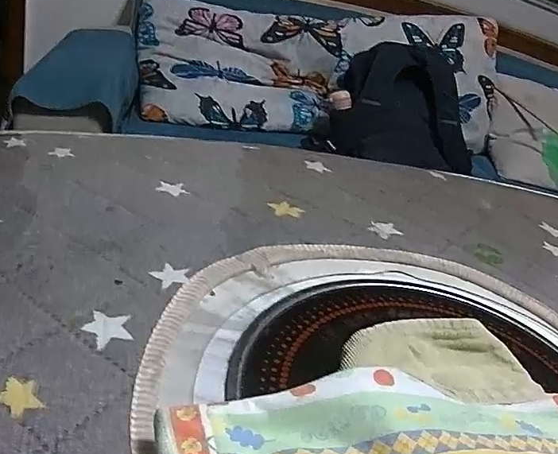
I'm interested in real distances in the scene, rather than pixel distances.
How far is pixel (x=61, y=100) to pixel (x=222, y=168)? 73.9 centimeters
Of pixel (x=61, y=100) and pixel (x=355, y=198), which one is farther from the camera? pixel (x=61, y=100)
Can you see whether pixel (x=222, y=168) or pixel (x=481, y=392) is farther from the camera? pixel (x=222, y=168)
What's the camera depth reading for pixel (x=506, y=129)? 181.8 centimeters
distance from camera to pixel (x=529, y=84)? 179.8 centimeters
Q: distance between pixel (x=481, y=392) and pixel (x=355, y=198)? 21.1 centimeters
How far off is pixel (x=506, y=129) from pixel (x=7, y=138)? 168.7 centimeters
